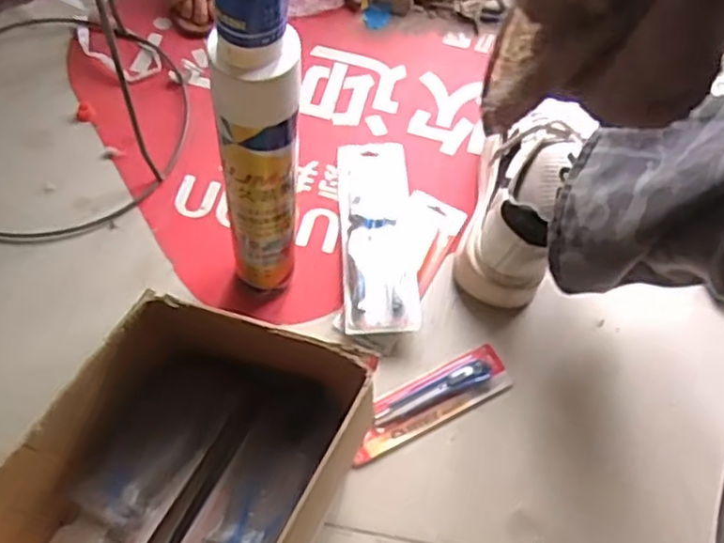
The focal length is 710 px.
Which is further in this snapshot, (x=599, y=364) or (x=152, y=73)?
(x=152, y=73)

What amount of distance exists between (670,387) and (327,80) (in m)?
0.55

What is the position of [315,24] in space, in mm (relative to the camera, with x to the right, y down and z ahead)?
(-65, -338, 973)

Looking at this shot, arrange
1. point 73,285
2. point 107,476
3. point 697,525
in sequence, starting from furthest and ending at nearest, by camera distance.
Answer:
point 73,285
point 697,525
point 107,476

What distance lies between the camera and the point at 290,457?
544mm

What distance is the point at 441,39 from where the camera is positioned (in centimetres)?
100.2

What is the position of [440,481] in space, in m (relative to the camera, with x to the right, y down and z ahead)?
(0.077, 0.205, 0.697)

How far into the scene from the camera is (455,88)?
0.94m

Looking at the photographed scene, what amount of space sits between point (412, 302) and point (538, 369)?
147mm

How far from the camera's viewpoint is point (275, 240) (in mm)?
664

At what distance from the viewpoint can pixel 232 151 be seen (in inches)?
21.64

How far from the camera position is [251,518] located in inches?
20.64

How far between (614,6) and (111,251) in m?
0.61

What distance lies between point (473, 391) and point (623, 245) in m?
0.22

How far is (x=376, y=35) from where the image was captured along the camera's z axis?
982mm

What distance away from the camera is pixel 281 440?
1.788 ft

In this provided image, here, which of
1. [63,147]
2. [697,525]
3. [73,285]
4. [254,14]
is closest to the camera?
[254,14]

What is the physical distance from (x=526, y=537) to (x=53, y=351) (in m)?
0.50

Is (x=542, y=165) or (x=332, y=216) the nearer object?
(x=542, y=165)

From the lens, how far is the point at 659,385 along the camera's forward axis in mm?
717

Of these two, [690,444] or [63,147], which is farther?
[63,147]

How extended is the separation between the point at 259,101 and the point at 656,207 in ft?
1.02

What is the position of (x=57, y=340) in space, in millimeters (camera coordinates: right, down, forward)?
(-318, 72, 728)
